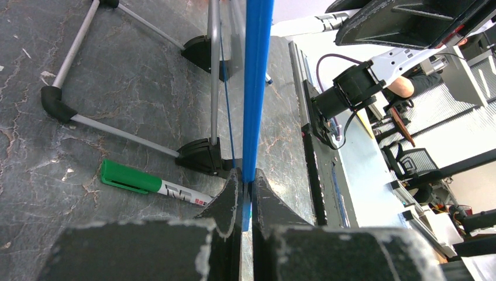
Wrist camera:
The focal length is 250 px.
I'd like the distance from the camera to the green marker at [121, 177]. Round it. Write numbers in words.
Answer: seven inches
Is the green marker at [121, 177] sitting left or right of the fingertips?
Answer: left
